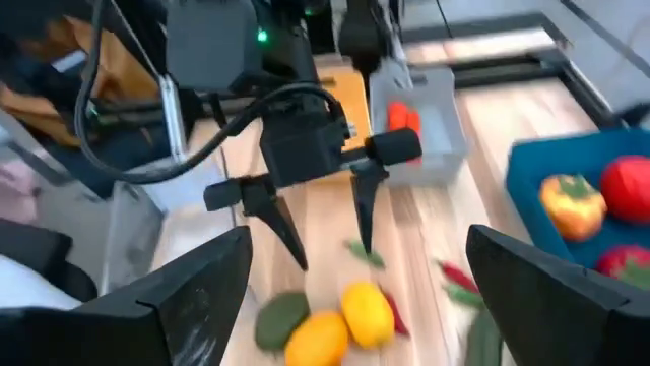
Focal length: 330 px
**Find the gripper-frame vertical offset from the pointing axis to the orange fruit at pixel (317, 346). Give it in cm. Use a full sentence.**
In the end effector's frame, the vertical correction needed to align with the orange fruit at pixel (317, 346) is 22.5 centimeters down.

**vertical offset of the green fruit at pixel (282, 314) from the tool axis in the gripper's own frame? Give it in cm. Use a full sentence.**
The up/down move of the end effector in its own frame that lines it up with the green fruit at pixel (282, 314) is 21.6 centimeters down.

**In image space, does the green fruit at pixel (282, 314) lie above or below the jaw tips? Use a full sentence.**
In the photo, the green fruit at pixel (282, 314) is below the jaw tips.

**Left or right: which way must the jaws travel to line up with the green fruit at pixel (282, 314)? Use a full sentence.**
Aligning the TCP with the green fruit at pixel (282, 314) requires a shift to the left.

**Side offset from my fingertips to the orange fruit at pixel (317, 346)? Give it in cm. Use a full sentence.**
The left/right gap between the gripper fingers and the orange fruit at pixel (317, 346) measures 2.5 centimeters to the left.

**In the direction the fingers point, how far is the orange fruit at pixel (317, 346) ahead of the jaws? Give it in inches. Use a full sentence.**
Projected onto the approach axis, the distance from the fingertips to the orange fruit at pixel (317, 346) comes to 6.7 inches.

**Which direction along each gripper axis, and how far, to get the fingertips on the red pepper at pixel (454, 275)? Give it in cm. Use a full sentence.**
The TCP reaches the red pepper at pixel (454, 275) after a tool-frame translation of 14.6 centimeters to the right, 19.7 centimeters down and 25.6 centimeters forward.

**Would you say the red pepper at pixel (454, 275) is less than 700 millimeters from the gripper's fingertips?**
Yep.

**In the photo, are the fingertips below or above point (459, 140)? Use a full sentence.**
The fingertips appear below point (459, 140) in the photo.

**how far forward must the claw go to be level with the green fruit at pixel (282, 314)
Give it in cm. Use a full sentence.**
Measured along the approach axis, the fingertips are short of the green fruit at pixel (282, 314) by 20.7 centimeters.

